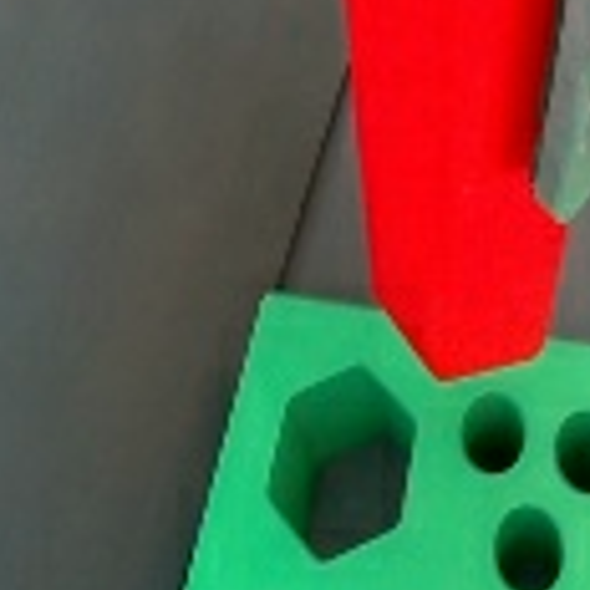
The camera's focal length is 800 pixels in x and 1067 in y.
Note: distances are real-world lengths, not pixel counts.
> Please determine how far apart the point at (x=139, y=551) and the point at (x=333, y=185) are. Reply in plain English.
The 3D distance between the point at (x=139, y=551) and the point at (x=333, y=185) comes to 151mm.
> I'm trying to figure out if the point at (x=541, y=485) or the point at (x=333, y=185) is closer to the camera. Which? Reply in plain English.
In this photo, of the point at (x=541, y=485) and the point at (x=333, y=185), the one closer to the camera is the point at (x=541, y=485).
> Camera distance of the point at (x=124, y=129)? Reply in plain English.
The depth of the point at (x=124, y=129) is 336mm.
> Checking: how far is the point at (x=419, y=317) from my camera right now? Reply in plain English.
Along the camera's viewing axis, the point at (x=419, y=317) is 171mm out.
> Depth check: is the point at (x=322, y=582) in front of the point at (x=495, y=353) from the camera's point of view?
No
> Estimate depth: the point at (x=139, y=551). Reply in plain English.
The depth of the point at (x=139, y=551) is 316mm.
